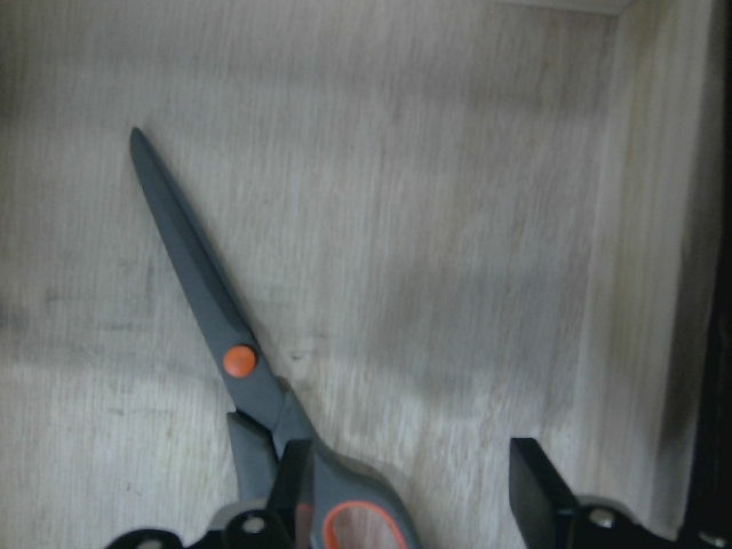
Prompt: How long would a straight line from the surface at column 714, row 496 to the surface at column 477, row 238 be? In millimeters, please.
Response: ~95 millimeters

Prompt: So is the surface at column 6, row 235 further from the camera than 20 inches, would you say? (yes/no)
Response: No

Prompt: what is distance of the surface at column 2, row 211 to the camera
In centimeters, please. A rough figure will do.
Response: ~17 centimeters

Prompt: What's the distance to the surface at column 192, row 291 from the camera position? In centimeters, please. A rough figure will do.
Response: ~17 centimeters

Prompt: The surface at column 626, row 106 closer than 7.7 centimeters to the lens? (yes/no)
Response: No

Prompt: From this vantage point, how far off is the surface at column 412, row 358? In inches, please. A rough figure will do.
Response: ~7 inches

